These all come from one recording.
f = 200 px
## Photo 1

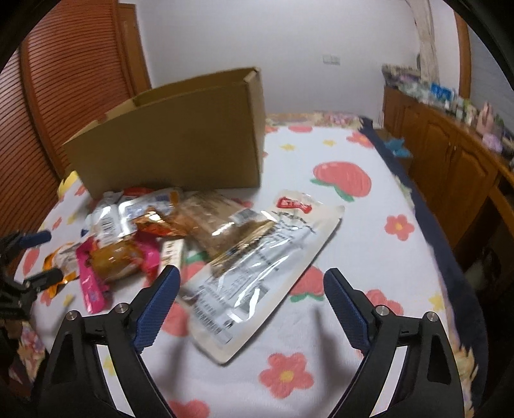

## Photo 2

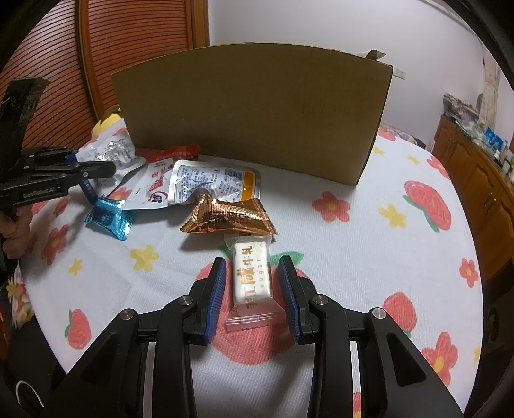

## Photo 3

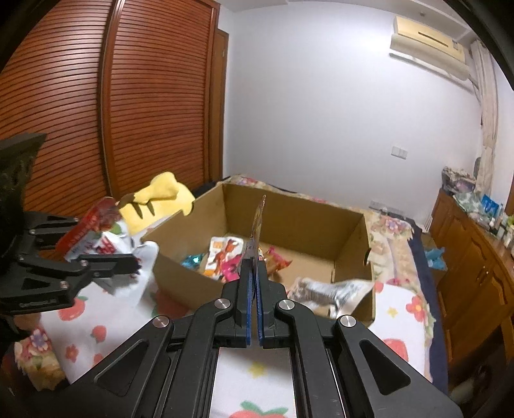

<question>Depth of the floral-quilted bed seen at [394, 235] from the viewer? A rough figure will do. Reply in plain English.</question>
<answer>In this image, the depth of the floral-quilted bed seen at [394, 235] is roughly 99 cm.</answer>
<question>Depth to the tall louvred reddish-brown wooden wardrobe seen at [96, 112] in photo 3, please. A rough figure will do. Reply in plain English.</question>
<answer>The tall louvred reddish-brown wooden wardrobe seen at [96, 112] in photo 3 appears at a camera distance of 56 cm.</answer>
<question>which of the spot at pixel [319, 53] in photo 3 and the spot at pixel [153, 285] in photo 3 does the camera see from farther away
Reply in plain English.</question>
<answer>Of the spot at pixel [319, 53] in photo 3 and the spot at pixel [153, 285] in photo 3, the more remote from the camera is the spot at pixel [319, 53] in photo 3.</answer>
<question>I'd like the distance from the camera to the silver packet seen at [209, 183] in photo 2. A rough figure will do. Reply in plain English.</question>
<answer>The range from the camera to the silver packet seen at [209, 183] in photo 2 is 16 cm.</answer>
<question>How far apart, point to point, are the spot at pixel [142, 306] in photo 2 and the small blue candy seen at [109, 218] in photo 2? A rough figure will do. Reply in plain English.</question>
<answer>The distance separating the spot at pixel [142, 306] in photo 2 and the small blue candy seen at [109, 218] in photo 2 is roughly 9 cm.</answer>
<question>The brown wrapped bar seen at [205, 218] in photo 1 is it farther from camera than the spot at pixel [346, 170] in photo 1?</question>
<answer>No</answer>
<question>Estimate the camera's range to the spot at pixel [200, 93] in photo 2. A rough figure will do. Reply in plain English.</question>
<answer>From the lens, the spot at pixel [200, 93] in photo 2 is about 16 cm away.</answer>
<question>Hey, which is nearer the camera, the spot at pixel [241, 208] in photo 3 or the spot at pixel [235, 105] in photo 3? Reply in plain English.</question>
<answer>When the spot at pixel [241, 208] in photo 3 and the spot at pixel [235, 105] in photo 3 are compared by distance to the camera, the closer is the spot at pixel [241, 208] in photo 3.</answer>
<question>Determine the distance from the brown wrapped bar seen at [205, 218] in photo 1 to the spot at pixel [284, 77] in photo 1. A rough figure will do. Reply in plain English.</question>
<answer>The actual distance between the brown wrapped bar seen at [205, 218] in photo 1 and the spot at pixel [284, 77] in photo 1 is close to 200 cm.</answer>
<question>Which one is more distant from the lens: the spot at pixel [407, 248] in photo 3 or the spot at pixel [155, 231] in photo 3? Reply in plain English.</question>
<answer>Comparing the spot at pixel [407, 248] in photo 3 with the spot at pixel [155, 231] in photo 3, the object at greater depth is the spot at pixel [407, 248] in photo 3.</answer>
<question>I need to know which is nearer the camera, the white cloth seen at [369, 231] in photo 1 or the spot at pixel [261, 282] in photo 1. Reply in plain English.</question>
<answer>Of the white cloth seen at [369, 231] in photo 1 and the spot at pixel [261, 282] in photo 1, the camera is closer to the spot at pixel [261, 282] in photo 1.</answer>
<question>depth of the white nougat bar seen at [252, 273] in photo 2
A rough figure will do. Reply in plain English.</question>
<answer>The range from the camera to the white nougat bar seen at [252, 273] in photo 2 is 11 cm.</answer>
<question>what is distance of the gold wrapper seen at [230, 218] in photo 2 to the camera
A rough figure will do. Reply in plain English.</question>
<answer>The gold wrapper seen at [230, 218] in photo 2 has a depth from the camera of 13 cm.</answer>
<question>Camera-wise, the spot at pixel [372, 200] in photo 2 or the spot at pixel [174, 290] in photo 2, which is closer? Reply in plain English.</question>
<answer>Between the spot at pixel [372, 200] in photo 2 and the spot at pixel [174, 290] in photo 2, the one that comes first in depth is the spot at pixel [174, 290] in photo 2.</answer>
